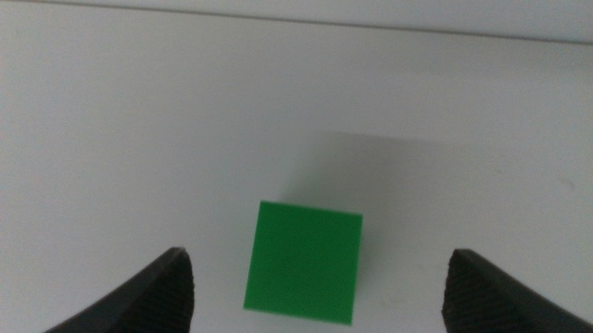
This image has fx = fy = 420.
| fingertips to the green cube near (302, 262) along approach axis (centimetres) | 6.8 |
